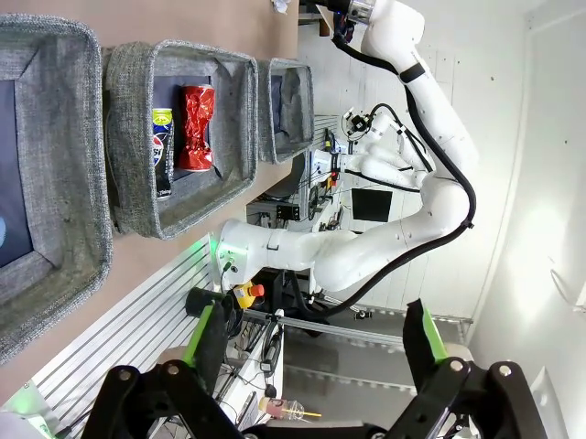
Question: How far is the surface at (559,340) from me, looking through this camera, in metres? Just the number.
Answer: 1.73

Question: Need depth of the surface at (379,219) from the camera. In metres, please. Just the number.
Answer: 2.73

Question: What is the true 3D distance from the surface at (548,288) to the surface at (244,293), in metres? Just the number.
Answer: 2.43

Question: Where along the depth axis is the surface at (129,143), counting from the camera, in metres? Just the number.
Answer: 0.30

Question: which one is more distant the surface at (355,187) or the surface at (325,348)
Answer: surface at (325,348)

